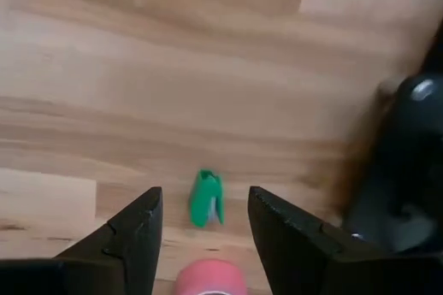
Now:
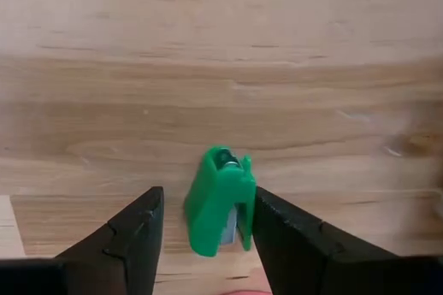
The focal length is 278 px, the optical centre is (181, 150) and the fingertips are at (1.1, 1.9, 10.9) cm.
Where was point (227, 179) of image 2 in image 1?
[208, 185]
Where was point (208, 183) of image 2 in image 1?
[200, 185]
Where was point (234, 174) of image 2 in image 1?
[212, 183]
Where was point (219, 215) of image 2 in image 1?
[204, 202]
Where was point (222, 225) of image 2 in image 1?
[206, 207]
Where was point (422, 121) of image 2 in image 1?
[314, 170]
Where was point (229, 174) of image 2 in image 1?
[210, 182]
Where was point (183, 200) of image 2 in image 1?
[188, 195]
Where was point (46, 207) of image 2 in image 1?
[114, 190]
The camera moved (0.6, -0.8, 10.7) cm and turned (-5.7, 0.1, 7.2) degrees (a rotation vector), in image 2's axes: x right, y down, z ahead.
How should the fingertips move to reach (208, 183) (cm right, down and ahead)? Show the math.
Same point in image 1: (200, 185)
Lens distortion: small
Corrected for the turn = (200, 185) rotated by (5.7, -0.1, -7.2) degrees = (202, 155)
Shift in y = 155 - 183 = -28 px
Pixels from centre = 155 - 150 = 5 px
Depth = (focal length * move down - pixels from centre * move ahead) / shift = (278 * (-0.8) - 5 * 10.7) / (-28) = (-222.4 - 53.5) / (-28) = -275.9 / (-28) = 9.9 cm
Right of the camera = (x - centre x) * depth / focal length = (208 - 181) * 9.9 / 278 = 1.0 cm
Down from the camera = (y - centre y) * depth / focal length = (183 - 150) * 9.9 / 278 = 1.2 cm
From the fingertips = (right, down, depth) - fingertips = (1.0, 1.2, 9.9) - (1.1, 1.9, 10.9) = (-0.1, -0.7, -1.0) cm
Is that point where the fingertips would close? maybe
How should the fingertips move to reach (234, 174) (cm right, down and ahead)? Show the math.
Same point in image 1: (212, 183)
Lens distortion: small
Corrected for the turn = (212, 183) rotated by (5.7, -0.1, -7.2) degrees = (213, 151)
Shift in y = 151 - 174 = -23 px
Pixels from centre = 151 - 150 = 1 px
Depth = (focal length * move down - pixels from centre * move ahead) / shift = (278 * (-0.8) - 1 * 10.7) / (-23) = (-222.4 - 10.7) / (-23) = -233.1 / (-23) = 10.1 cm
Right of the camera = (x - centre x) * depth / focal length = (234 - 181) * 10.1 / 278 = 1.9 cm
Down from the camera = (y - centre y) * depth / focal length = (174 - 150) * 10.1 / 278 = 0.9 cm
From the fingertips = (right, down, depth) - fingertips = (1.9, 0.9, 10.1) - (1.1, 1.9, 10.9) = (0.8, -1.0, -0.8) cm
Is that point where the fingertips would close? maybe
